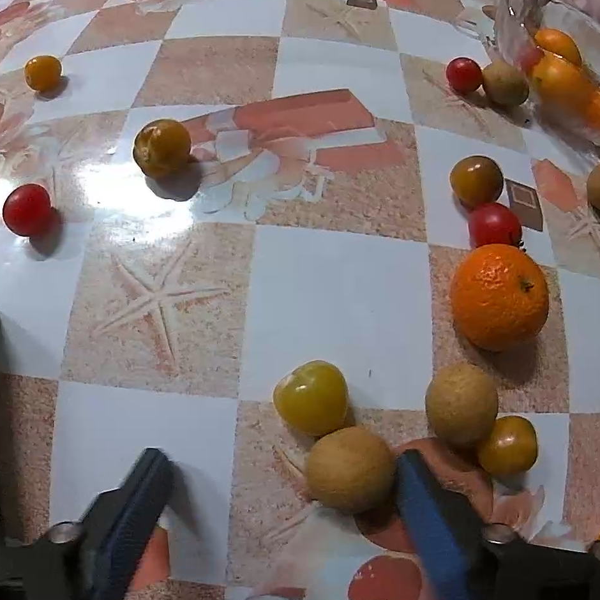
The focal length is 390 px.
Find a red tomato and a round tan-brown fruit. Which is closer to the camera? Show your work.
Red tomato: at (492, 221), depth ≈ 12.4 cm
Round tan-brown fruit: at (350, 466), depth ≈ 10.1 cm
Compare the depths: 10.1 < 12.4
Closer to the camera: round tan-brown fruit
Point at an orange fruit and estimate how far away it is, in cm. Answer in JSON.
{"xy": [499, 288], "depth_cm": 10.8}
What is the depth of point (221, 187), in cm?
14.1
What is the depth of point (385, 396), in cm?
12.7
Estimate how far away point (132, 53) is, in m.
0.160
